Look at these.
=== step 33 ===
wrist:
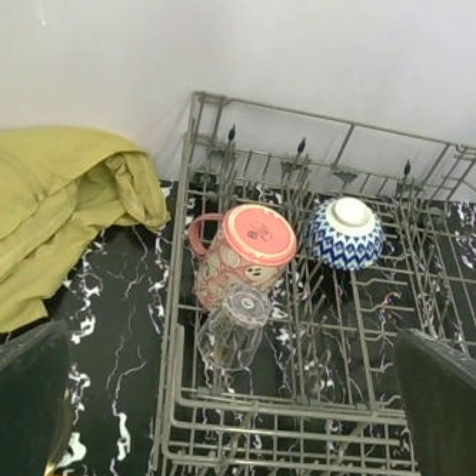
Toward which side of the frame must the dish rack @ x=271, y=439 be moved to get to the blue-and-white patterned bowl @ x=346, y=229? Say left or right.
right
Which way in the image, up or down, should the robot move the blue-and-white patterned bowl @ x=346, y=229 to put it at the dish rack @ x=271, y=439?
down
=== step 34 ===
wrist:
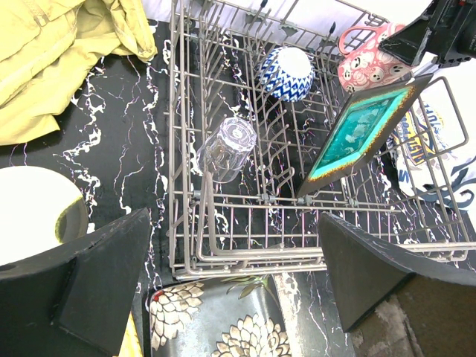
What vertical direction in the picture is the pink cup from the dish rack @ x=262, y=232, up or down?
up
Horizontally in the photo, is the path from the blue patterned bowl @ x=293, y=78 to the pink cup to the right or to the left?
right
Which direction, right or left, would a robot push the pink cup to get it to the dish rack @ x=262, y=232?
left
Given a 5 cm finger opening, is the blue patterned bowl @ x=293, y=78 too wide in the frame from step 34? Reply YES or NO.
YES
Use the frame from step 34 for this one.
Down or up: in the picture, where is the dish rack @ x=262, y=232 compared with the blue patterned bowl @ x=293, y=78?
down
